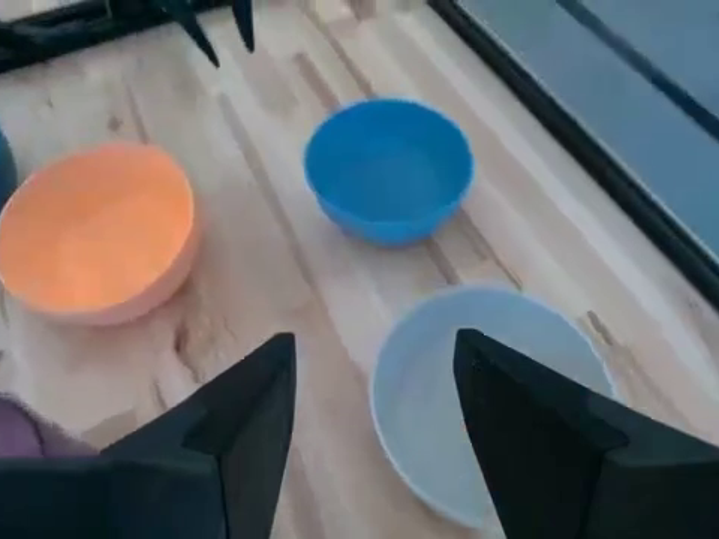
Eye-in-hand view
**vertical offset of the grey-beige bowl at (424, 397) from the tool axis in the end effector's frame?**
Down: 18.1 cm.

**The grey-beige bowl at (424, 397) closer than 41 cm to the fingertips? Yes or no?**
Yes.

